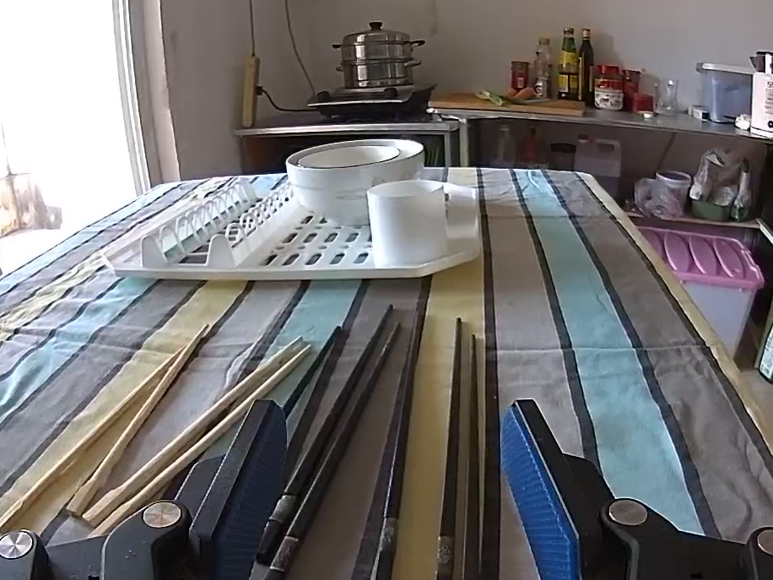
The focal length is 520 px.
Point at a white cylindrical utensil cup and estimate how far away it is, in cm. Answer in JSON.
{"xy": [409, 229], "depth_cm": 43.6}
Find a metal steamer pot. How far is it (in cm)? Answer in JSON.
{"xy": [376, 56], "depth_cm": 154.1}
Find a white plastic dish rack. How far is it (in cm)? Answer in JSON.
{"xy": [320, 252], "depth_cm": 50.0}
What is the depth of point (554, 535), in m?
0.078
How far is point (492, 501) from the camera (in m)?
0.223
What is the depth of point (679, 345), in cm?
32.2
